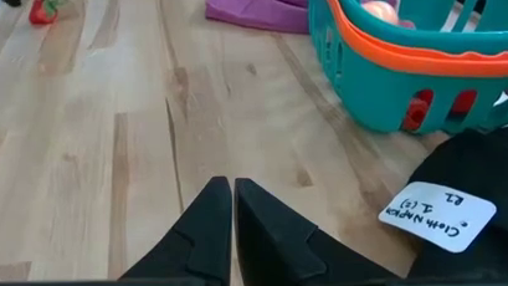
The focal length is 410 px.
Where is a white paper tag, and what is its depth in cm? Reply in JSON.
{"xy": [435, 212], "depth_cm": 21.5}
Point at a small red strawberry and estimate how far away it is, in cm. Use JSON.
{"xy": [44, 14], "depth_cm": 50.0}
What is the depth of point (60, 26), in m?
0.50
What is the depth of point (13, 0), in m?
0.42
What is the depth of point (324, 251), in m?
0.07
